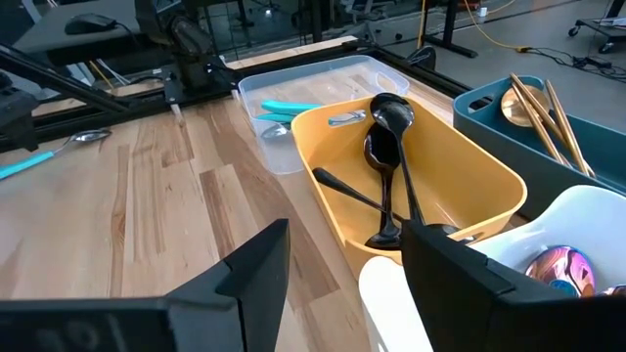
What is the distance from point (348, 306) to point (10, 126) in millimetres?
459

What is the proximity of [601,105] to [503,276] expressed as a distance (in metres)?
2.72

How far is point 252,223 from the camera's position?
33.5 centimetres

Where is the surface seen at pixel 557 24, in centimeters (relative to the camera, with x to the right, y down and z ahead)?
(250.1, -158.7, 331.6)

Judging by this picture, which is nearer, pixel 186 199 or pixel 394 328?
pixel 394 328

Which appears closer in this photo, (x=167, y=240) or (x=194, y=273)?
(x=194, y=273)

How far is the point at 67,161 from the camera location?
17.99 inches

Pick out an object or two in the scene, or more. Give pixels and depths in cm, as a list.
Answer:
- yellow tray (484,166): 26.6 cm
- spoon (39,158): 45.8 cm

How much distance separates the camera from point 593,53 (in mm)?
2695

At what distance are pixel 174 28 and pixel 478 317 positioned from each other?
1.818 ft

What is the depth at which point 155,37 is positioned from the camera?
493 millimetres

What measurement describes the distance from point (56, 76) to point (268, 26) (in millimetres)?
3328

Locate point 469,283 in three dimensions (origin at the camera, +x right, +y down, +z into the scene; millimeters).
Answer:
(31, 22, 66)

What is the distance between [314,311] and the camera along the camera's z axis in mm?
255

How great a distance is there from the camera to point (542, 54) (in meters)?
2.79

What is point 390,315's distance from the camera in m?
0.17

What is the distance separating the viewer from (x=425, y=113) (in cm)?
32.5

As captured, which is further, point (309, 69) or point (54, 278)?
point (309, 69)
